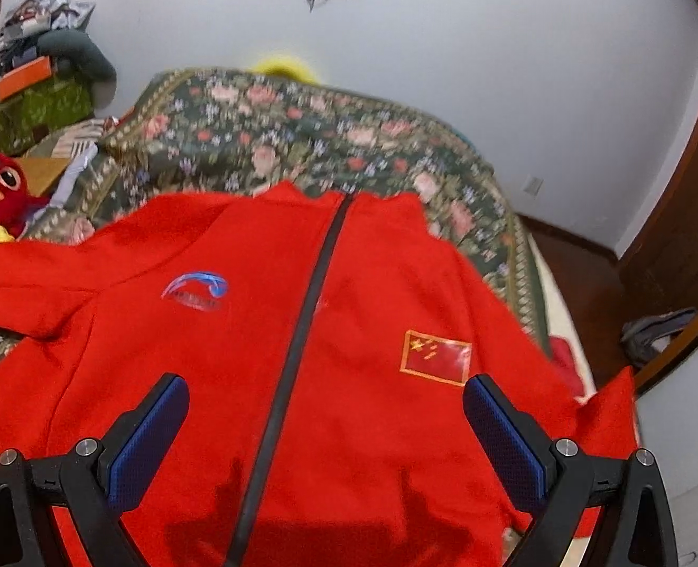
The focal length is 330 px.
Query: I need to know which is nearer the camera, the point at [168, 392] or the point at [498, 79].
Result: The point at [168, 392].
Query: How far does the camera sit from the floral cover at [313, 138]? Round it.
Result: 20 in.
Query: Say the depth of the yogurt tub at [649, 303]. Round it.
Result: Not in the image.
